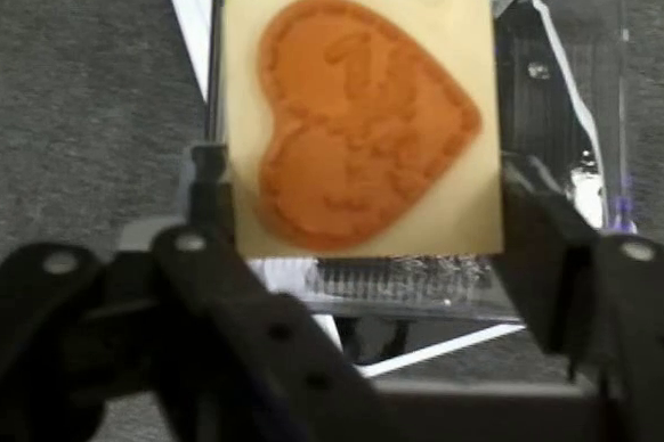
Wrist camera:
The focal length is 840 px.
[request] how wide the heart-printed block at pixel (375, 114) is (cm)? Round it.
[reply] roughly 4cm
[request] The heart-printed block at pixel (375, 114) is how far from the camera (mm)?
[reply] roughly 160mm
